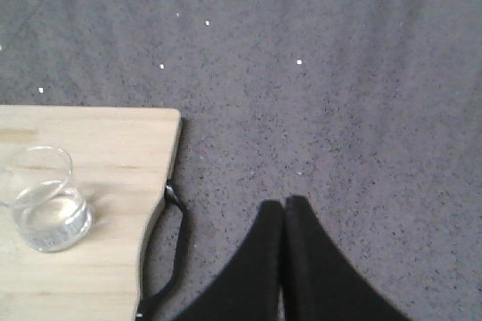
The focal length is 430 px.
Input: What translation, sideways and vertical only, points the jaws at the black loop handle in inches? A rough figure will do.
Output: Left: 3 inches; down: 6 inches
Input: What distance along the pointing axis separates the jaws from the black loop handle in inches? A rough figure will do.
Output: 5 inches
